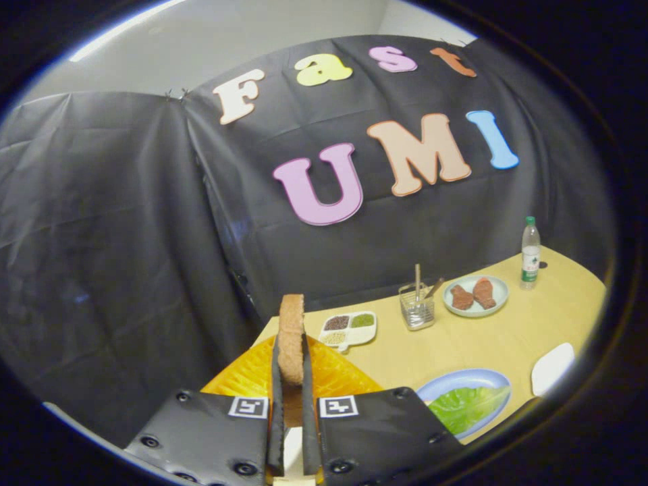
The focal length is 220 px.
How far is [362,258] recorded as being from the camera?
0.903 metres

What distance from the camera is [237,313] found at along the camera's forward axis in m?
0.843

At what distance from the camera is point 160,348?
473mm

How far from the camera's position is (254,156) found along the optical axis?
0.873m

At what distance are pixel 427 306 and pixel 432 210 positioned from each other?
47.1 centimetres

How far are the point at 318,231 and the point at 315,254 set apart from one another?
0.111 m

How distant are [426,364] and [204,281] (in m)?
0.800

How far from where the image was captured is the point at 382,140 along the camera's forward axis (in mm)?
786

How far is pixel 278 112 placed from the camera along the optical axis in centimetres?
81.7

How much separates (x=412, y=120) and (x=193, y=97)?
113.2 centimetres

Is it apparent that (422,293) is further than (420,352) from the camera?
Yes

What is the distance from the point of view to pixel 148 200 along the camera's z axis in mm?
589

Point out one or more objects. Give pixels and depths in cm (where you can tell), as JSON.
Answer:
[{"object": "bottle", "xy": [530, 254]}, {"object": "wooden table", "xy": [478, 337]}, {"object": "light blue plate", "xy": [451, 380], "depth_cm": 29.1}, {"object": "white tray", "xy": [553, 368]}]

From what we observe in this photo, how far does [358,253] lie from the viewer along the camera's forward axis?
90.2cm

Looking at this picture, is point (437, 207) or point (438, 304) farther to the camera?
point (437, 207)

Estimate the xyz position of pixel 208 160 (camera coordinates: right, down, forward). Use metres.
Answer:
(-0.515, -0.449, 0.857)

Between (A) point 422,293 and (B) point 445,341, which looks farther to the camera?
(A) point 422,293

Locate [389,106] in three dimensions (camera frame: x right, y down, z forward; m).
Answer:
(0.302, -0.668, 0.745)
